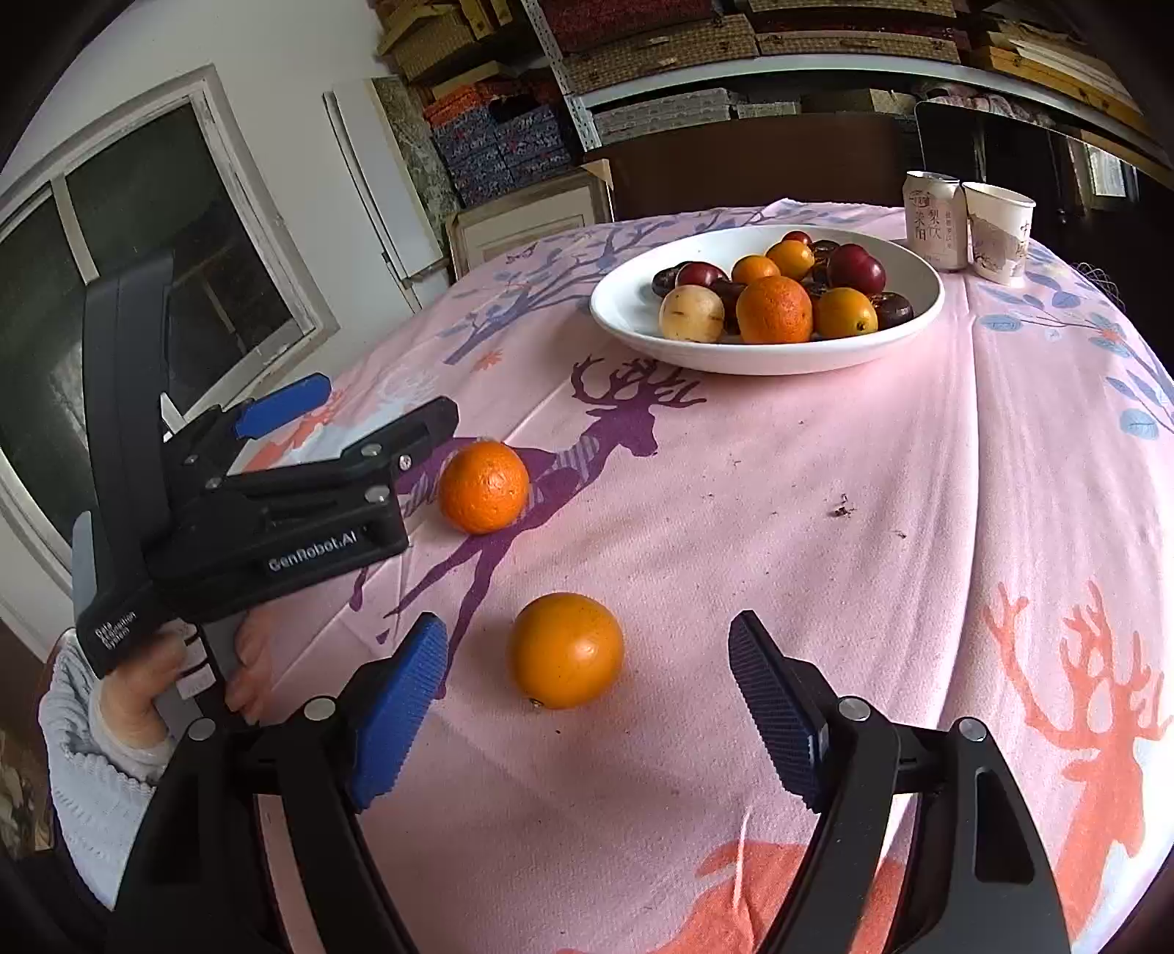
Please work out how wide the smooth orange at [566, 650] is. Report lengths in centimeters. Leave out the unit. 3.6
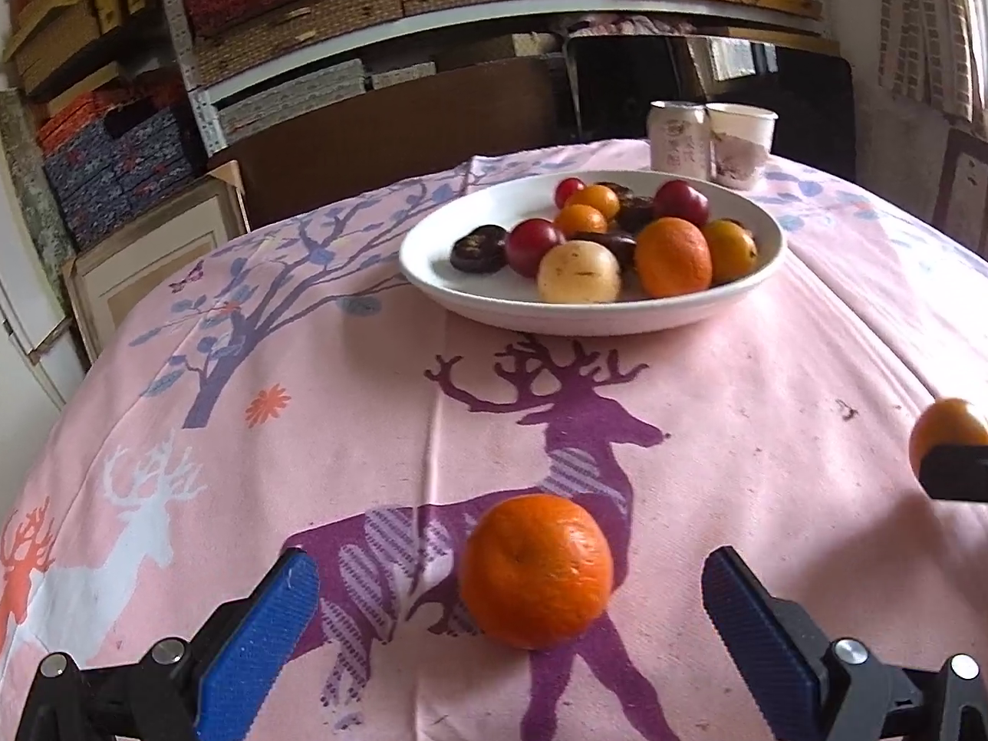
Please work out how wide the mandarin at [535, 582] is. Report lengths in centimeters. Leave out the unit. 4.4
